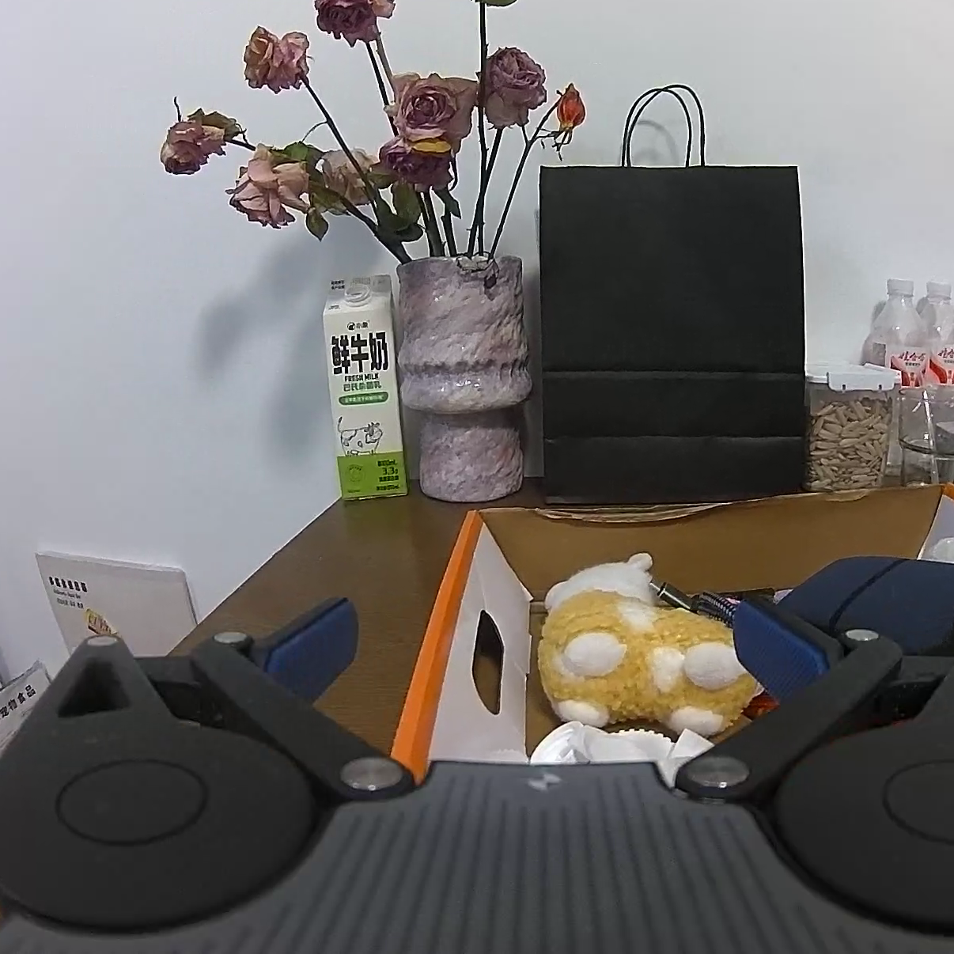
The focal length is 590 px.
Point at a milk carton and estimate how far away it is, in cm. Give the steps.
Position in the image: (364, 406)
Edges: (355, 279), (372, 496)
Size in pixels = √((372 - 355)² + (496 - 279)²) = 218 px
Real size ≈ 23.1 cm
Depth = focal length · real size / size in pixels = 590 · 23.1 / 218 = 62.5 cm
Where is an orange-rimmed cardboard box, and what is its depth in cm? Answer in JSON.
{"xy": [509, 555], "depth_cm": 36.0}
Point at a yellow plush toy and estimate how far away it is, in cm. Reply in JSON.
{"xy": [615, 656], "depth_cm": 23.7}
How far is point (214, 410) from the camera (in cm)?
71.4
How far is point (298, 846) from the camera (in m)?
0.044
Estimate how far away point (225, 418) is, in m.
0.714
